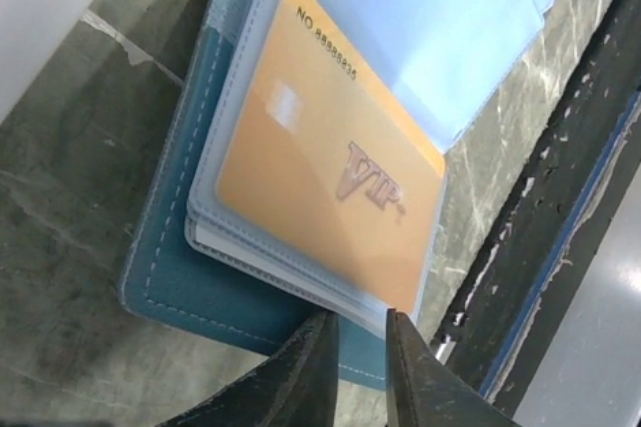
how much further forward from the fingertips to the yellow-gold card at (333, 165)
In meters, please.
Something like 0.025 meters.
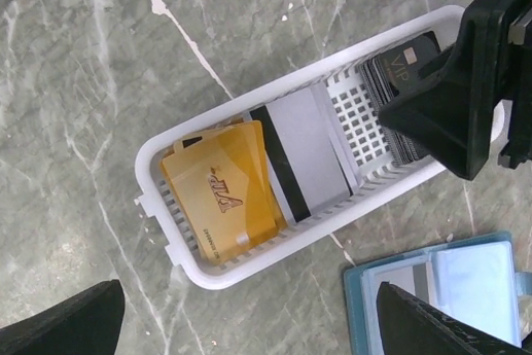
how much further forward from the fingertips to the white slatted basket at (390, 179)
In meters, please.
Something like 0.167 meters.
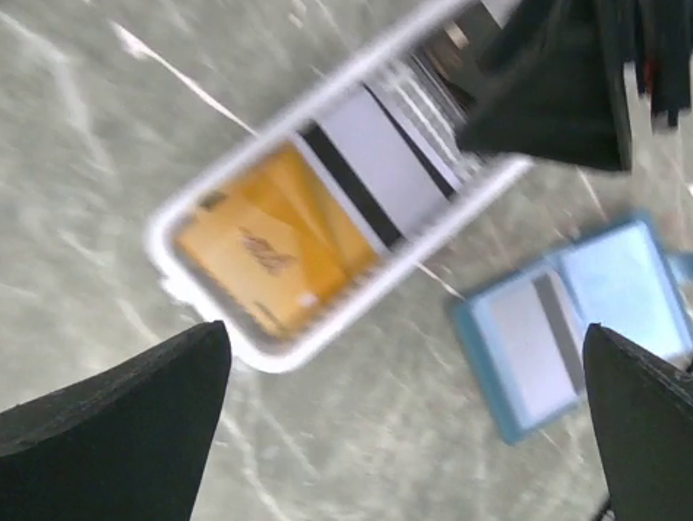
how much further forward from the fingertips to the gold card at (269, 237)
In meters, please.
Something like 0.145 meters.
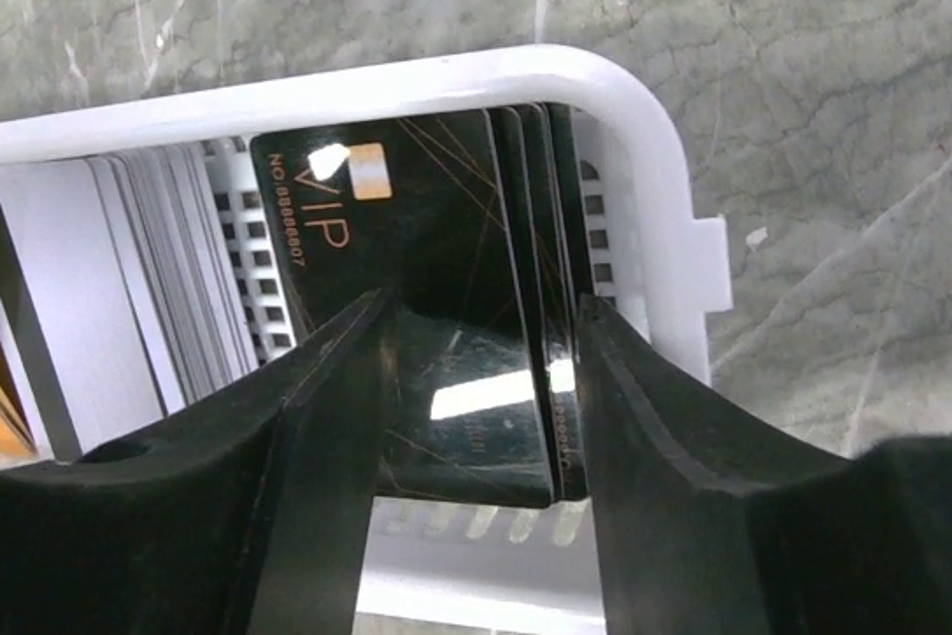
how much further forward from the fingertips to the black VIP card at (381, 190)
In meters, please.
Something like 0.016 meters.
